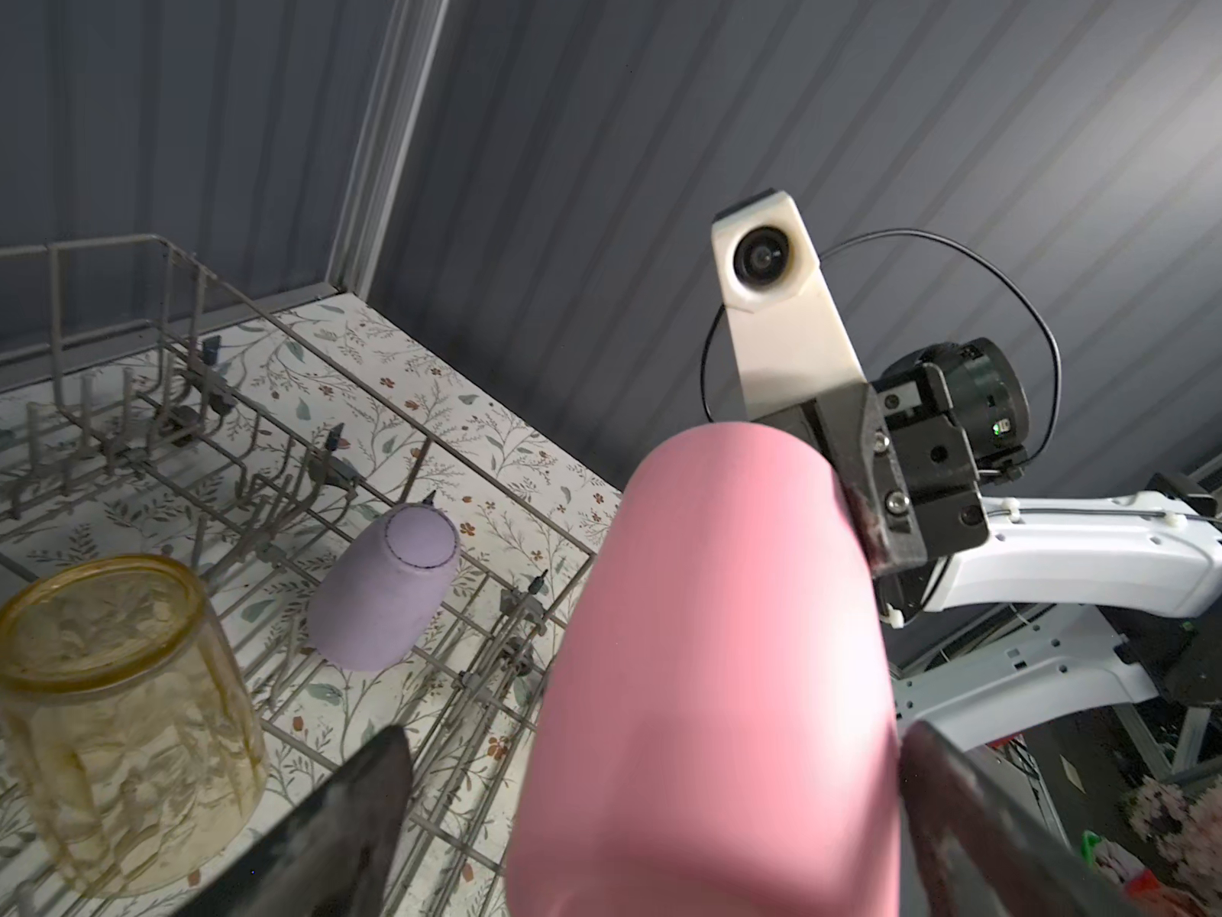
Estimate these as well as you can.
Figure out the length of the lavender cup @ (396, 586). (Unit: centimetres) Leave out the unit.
12.3
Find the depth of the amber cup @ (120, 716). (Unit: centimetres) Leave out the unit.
19.0
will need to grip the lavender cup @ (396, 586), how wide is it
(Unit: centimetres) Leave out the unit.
6.8
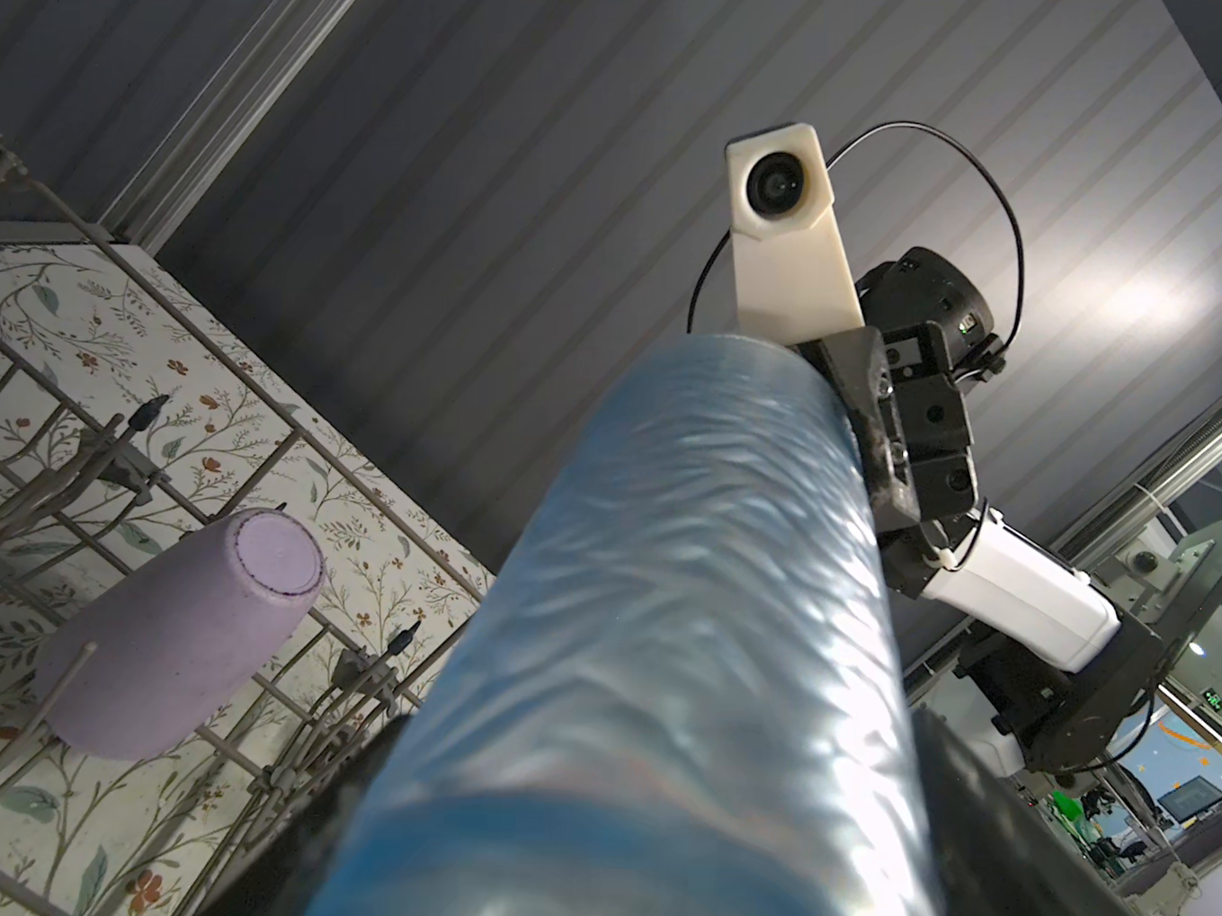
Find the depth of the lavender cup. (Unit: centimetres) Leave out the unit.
26.6
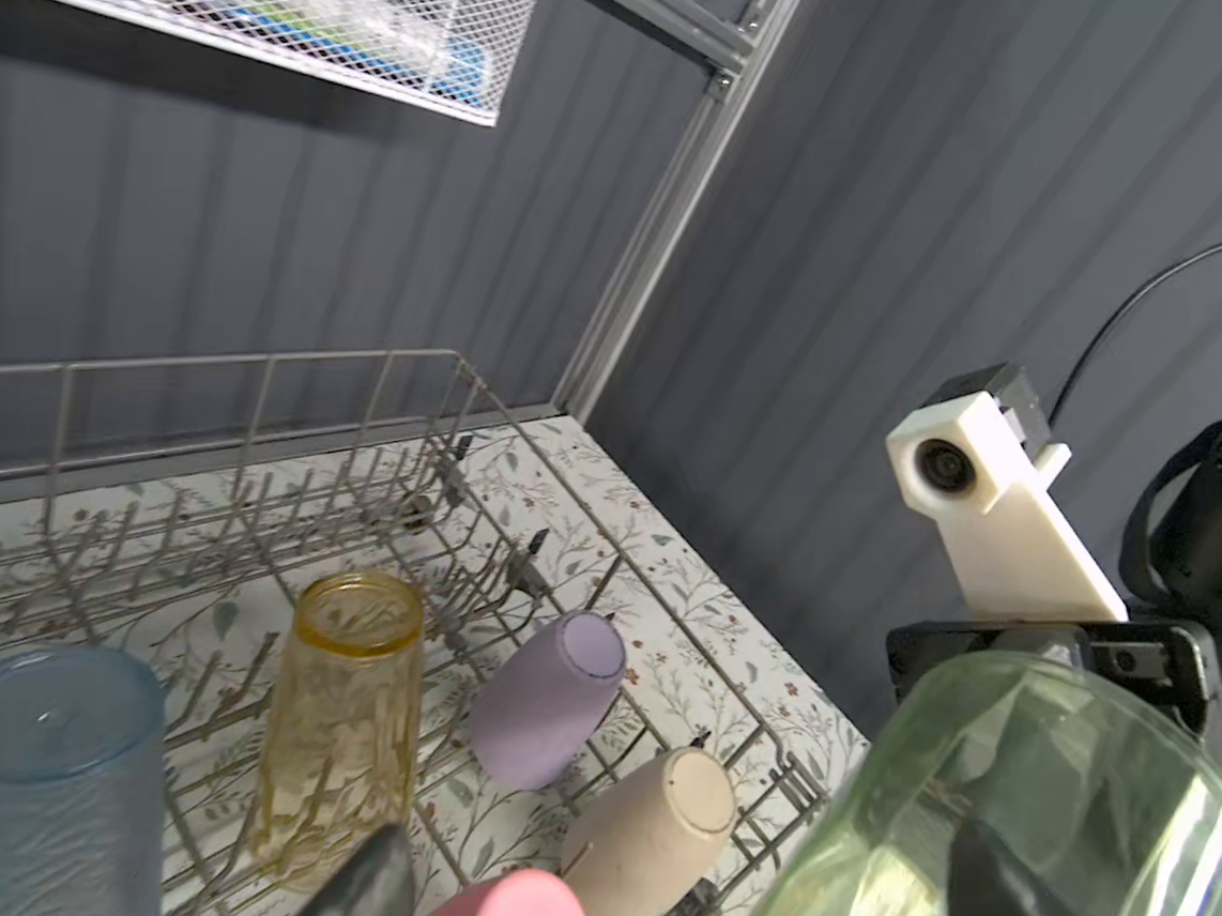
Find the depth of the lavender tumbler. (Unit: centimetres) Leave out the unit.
44.9
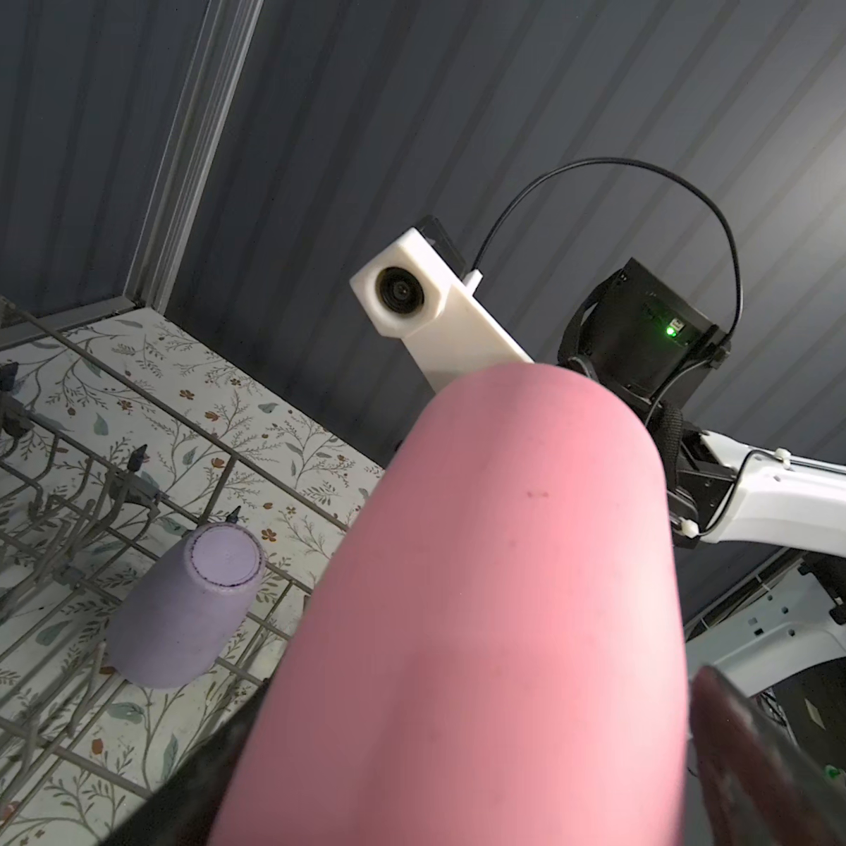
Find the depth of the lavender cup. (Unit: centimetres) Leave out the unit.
30.4
